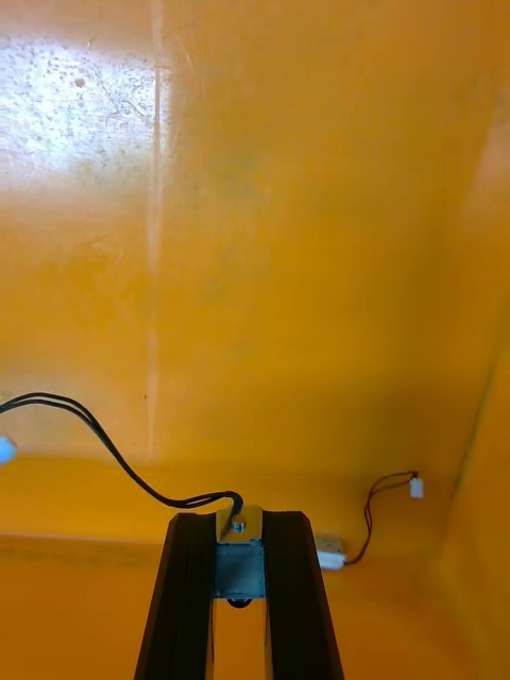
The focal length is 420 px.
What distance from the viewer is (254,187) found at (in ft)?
0.54

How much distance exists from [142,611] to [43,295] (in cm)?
14.8

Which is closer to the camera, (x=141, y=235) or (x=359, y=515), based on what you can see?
(x=141, y=235)

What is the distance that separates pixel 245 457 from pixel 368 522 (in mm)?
75

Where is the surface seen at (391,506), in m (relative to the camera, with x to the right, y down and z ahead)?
(0.075, 0.090, 0.212)

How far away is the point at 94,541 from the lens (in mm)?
217

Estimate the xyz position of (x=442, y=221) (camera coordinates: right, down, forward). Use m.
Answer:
(0.080, -0.044, 0.167)

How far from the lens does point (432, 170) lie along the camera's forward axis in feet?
0.53

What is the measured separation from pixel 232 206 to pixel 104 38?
0.241ft

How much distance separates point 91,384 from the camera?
19.0 cm

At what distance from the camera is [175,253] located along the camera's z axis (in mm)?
171

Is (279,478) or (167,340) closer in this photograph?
(167,340)

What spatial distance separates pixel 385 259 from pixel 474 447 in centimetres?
10.3

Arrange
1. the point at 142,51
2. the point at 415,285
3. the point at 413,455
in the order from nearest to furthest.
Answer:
1. the point at 142,51
2. the point at 415,285
3. the point at 413,455

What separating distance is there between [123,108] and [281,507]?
0.632ft

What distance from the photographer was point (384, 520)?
0.21 m

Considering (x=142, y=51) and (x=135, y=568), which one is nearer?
(x=142, y=51)

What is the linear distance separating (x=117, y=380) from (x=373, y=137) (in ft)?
0.48

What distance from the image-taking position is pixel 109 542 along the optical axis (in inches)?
8.57

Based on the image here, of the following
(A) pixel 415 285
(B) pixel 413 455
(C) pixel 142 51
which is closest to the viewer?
(C) pixel 142 51

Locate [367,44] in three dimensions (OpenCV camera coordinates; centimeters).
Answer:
(4.4, -10.2, 14.8)

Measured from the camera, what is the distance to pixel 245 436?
0.20 m

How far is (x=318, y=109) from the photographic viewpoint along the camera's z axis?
15.5 centimetres
